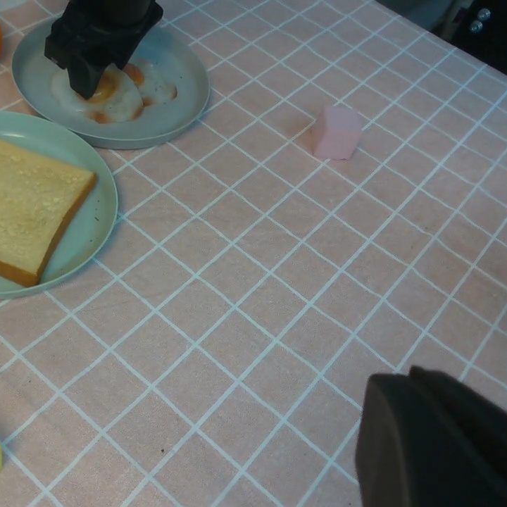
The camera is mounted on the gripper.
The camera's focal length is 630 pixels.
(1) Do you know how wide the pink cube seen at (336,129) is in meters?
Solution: Around 0.045 meters
